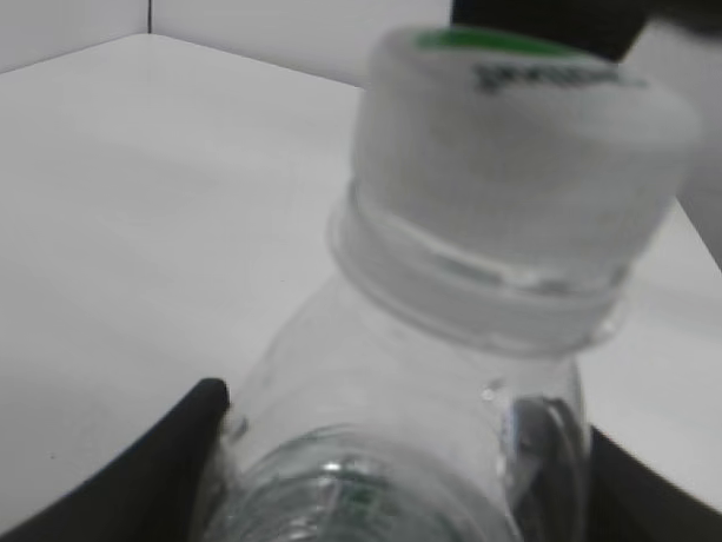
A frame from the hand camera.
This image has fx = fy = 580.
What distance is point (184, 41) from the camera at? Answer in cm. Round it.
69

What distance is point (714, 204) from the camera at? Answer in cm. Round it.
66

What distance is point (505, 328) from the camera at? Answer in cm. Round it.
34

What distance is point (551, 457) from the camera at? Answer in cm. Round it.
10

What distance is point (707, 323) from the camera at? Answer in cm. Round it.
39

